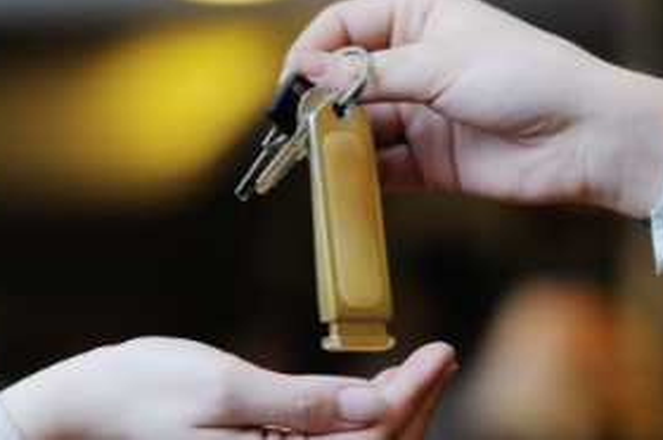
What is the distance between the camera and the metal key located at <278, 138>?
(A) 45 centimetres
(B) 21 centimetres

(A)

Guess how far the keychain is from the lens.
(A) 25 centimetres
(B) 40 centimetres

(B)

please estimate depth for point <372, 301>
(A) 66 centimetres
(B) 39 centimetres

(B)

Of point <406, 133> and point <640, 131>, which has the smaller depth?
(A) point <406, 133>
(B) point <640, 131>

(B)

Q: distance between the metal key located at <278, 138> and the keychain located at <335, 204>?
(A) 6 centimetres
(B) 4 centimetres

(A)

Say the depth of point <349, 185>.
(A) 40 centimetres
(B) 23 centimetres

(A)

